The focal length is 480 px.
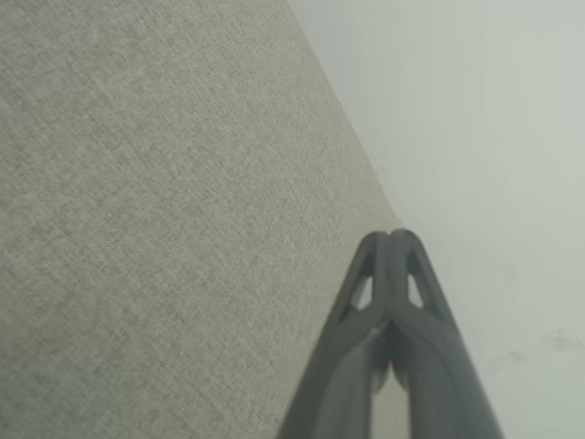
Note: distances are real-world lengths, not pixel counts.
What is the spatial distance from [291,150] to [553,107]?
45.2cm

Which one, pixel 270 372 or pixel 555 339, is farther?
pixel 555 339

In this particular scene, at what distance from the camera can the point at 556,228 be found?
0.678 metres

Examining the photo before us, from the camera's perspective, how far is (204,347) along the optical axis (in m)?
0.208

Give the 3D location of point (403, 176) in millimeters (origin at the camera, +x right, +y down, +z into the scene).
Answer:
(163, -64, 698)

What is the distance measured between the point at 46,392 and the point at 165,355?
4.2 cm

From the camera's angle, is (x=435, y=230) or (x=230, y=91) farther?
(x=435, y=230)

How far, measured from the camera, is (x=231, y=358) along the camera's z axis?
21.7cm

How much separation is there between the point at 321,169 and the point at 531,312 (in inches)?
25.49

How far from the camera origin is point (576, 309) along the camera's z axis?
0.757m

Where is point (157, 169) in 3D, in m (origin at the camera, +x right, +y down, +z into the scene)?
(-0.052, -0.020, 0.209)

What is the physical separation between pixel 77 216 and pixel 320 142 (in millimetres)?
187

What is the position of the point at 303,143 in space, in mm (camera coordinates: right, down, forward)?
(7, -49, 313)

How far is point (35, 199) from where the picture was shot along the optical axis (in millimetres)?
169

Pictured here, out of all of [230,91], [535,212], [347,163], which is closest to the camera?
[230,91]

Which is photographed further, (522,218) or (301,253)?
(522,218)

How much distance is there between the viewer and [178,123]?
224 millimetres

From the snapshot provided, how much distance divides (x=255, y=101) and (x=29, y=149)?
0.131 meters

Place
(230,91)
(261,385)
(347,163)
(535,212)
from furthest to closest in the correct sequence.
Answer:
(535,212), (347,163), (230,91), (261,385)

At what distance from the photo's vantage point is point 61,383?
16.4cm

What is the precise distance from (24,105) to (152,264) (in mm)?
67

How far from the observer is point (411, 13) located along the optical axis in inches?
22.13

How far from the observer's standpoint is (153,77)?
0.717ft
